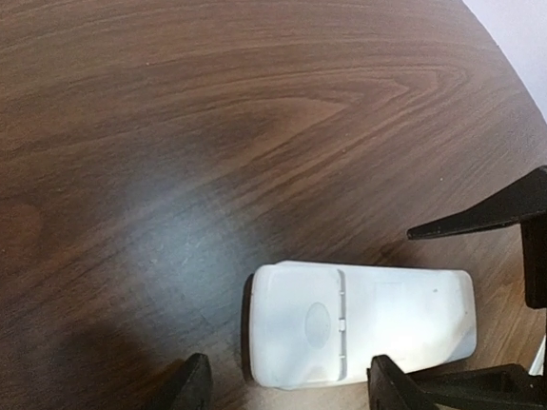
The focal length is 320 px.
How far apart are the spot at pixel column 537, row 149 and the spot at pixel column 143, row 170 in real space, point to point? I'd say 47.0 centimetres.
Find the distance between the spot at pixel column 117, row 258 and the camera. Around 11.9 centimetres.
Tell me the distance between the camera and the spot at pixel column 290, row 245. The depth is 14.9 centimetres.
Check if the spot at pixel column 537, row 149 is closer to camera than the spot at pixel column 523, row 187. nope
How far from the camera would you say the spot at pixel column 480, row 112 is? Maybe 28.2 centimetres.
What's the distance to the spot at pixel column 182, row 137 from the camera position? Maybe 14.7 centimetres.
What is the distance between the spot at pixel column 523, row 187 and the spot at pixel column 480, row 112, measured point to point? Straight line: 22.3 centimetres.
